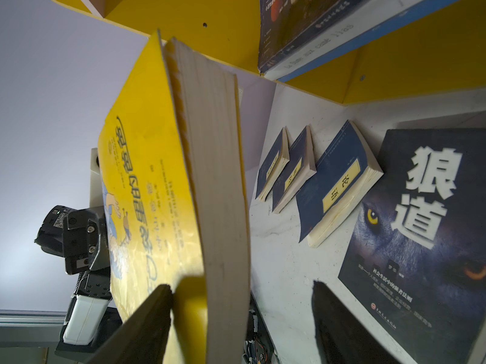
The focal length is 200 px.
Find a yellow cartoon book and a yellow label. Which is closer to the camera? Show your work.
Yellow cartoon book: at (170, 160), depth ≈ 7.6 cm
Yellow label: at (347, 178), depth ≈ 30.6 cm
Depths: 7.6 < 30.6
Answer: yellow cartoon book
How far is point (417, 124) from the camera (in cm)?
25.0
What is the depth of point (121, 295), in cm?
16.7
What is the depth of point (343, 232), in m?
0.329
